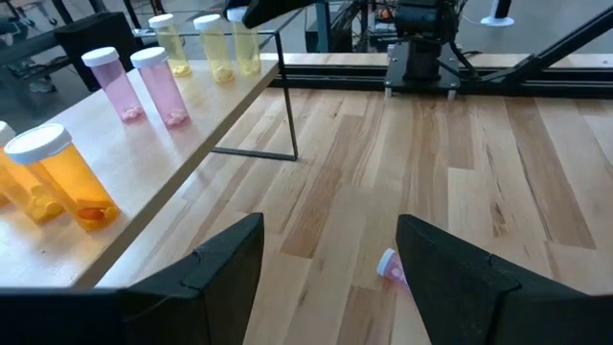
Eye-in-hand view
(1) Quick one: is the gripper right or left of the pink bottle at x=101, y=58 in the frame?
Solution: Right
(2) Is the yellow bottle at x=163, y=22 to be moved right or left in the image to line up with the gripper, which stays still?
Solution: Right
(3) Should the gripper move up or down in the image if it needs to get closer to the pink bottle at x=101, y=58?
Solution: Up
